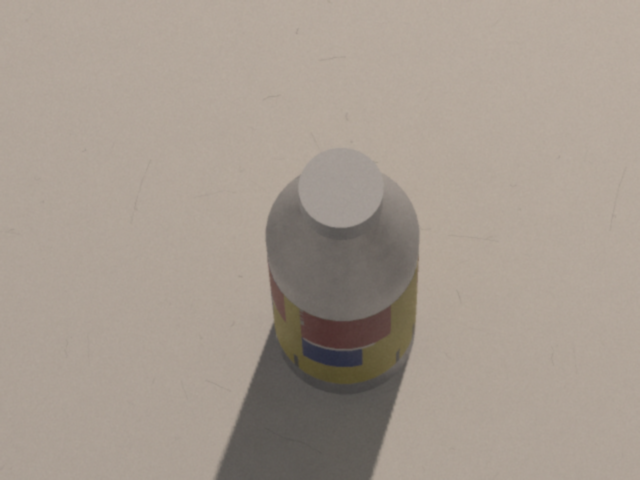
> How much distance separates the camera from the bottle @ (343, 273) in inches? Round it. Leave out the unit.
40
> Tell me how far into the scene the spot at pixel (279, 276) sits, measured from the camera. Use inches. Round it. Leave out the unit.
41
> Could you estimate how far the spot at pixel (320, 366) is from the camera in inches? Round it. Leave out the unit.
44
